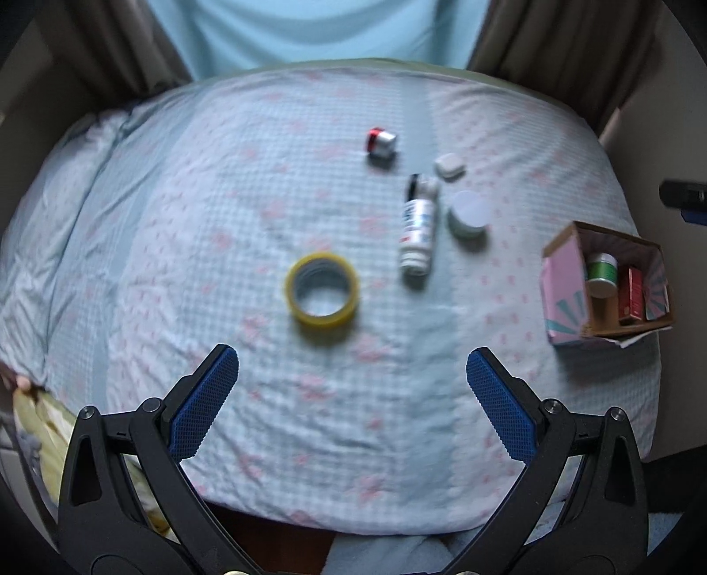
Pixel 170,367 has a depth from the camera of thirty-four centimetres.
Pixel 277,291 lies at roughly thirty-eight centimetres from the camera.
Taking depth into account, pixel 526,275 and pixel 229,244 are forty-nine centimetres apart.
